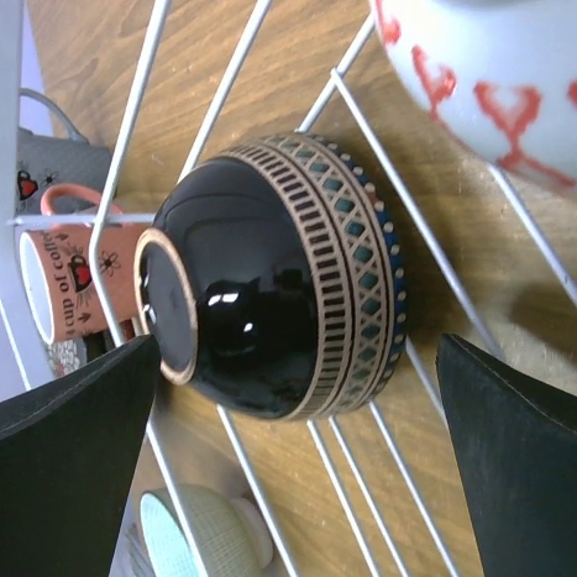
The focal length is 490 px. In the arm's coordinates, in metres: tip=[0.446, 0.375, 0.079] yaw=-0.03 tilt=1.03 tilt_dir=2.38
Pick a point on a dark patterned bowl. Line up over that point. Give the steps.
Dark patterned bowl: at (269, 271)
Spot straight below the gripper: (296, 347)
Offset right in the image ≈ -0.003 m
Offset up in the image ≈ 0.024 m
Image right, in the arm's axes = (cos(yaw), sin(yaw)) = (cos(-0.03), sin(-0.03)) = (1.000, -0.030)
Image up, in the arm's axes = (-sin(yaw), cos(yaw)) = (0.030, 1.000)
Move = offset right × image right + offset up × image up = -0.003 × (1.000, -0.030) + 0.024 × (0.030, 1.000) = (-0.002, 0.024) m
Goal = tip + move = (0.446, 0.375) + (-0.002, 0.024) = (0.444, 0.399) m
Length of the move = √((-0.002)² + 0.024²) = 0.024 m
Lined up before moving (within 0.02 m)? 0.024 ≥ 0.02, so no
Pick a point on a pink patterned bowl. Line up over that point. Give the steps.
Pink patterned bowl: at (572, 83)
Spot straight below the gripper: (296, 347)
Offset right in the image ≈ 0.080 m
Offset up in the image ≈ 0.066 m
Image right, in the arm's axes = (cos(yaw), sin(yaw)) = (cos(-0.03), sin(-0.03)) = (1.000, -0.030)
Image up, in the arm's axes = (-sin(yaw), cos(yaw)) = (0.030, 1.000)
Move = offset right × image right + offset up × image up = 0.080 × (1.000, -0.030) + 0.066 × (0.030, 1.000) = (0.082, 0.064) m
Goal = tip + move = (0.446, 0.375) + (0.082, 0.064) = (0.528, 0.439) m
Length of the move = √(0.082² + 0.064²) = 0.104 m
Lined up before moving (within 0.02 m)? 0.104 ≥ 0.02, so no
